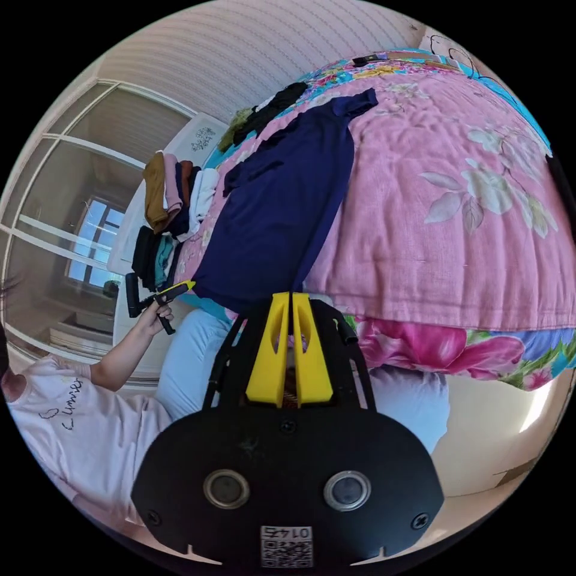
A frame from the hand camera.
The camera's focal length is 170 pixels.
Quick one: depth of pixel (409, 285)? 14.3 centimetres.
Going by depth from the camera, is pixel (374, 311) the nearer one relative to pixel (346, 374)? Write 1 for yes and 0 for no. 0
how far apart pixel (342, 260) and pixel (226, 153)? 132.7 centimetres.
